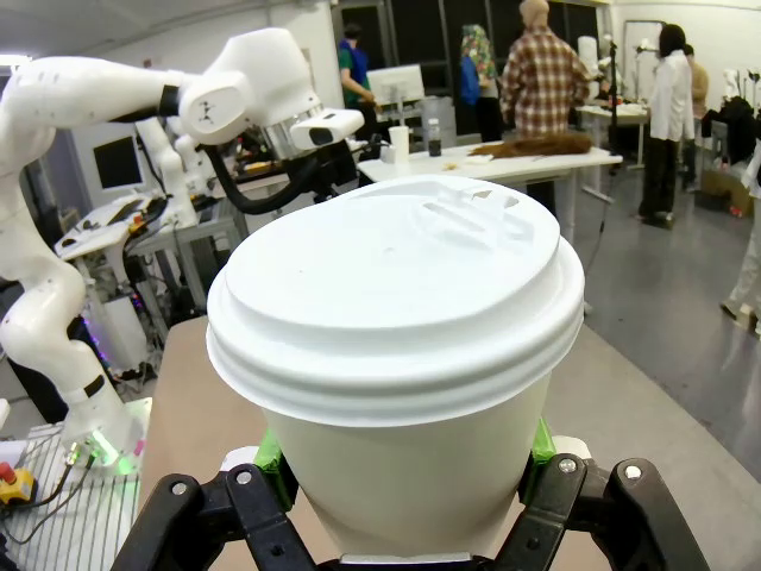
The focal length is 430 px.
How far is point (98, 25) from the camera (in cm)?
353.9
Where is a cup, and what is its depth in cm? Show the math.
Pixel: (400, 133)
Endpoints: (398, 126), (398, 161)
Span in pixels = 161 - 126 = 35 px
Actual span ~ 16.3 cm
Depth = focal length * actual span / span in pixels = 430 * 16.3 / 35 = 200.3 cm
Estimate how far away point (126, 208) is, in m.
2.441
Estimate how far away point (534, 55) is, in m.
2.035
